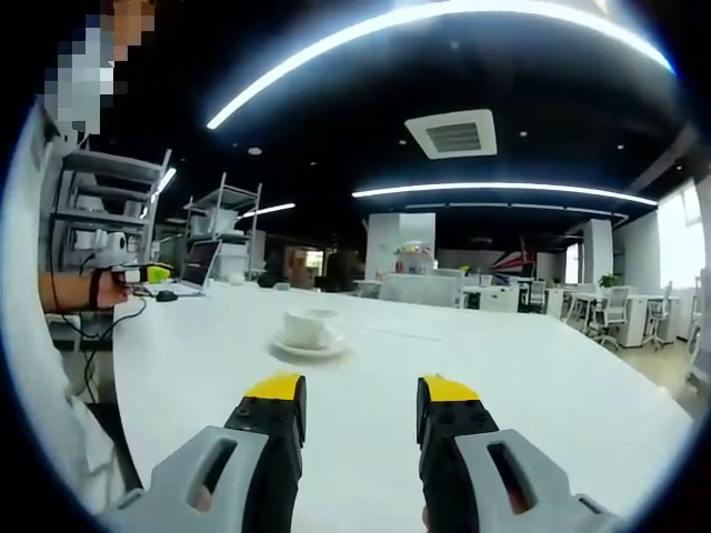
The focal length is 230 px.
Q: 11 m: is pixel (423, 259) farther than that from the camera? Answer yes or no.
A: no
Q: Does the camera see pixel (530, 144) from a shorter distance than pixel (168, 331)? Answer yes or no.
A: no
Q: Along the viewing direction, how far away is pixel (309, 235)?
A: It's roughly 5.52 m from the lens.
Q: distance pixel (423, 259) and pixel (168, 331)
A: Close to 4.39 m.
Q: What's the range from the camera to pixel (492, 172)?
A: Roughly 3.14 m from the viewpoint.
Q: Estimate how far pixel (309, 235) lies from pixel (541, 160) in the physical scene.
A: I'd say 5.03 m.
